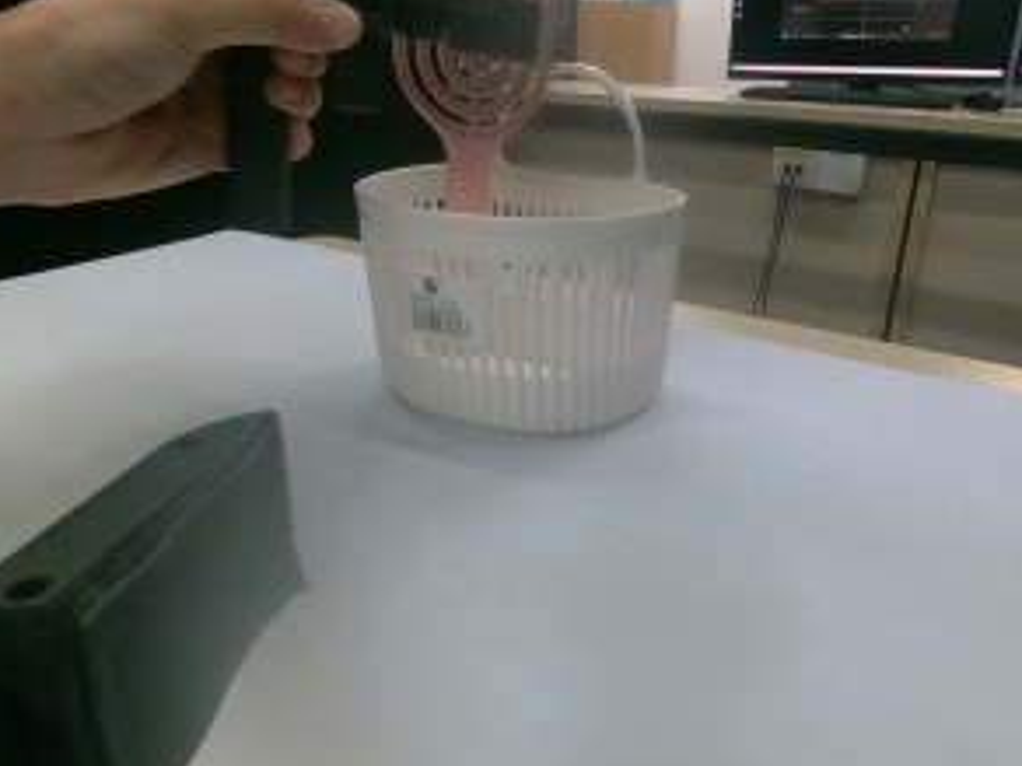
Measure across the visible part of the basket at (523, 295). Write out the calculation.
Real span: about 16.3 cm
Edges: (383, 362), (677, 194)
Apparent span = sqrt((677 - 383)^2 + (362 - 194)^2) = 339 px
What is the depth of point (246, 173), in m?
0.31
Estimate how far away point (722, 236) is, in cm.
158.4
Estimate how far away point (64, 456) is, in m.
0.32
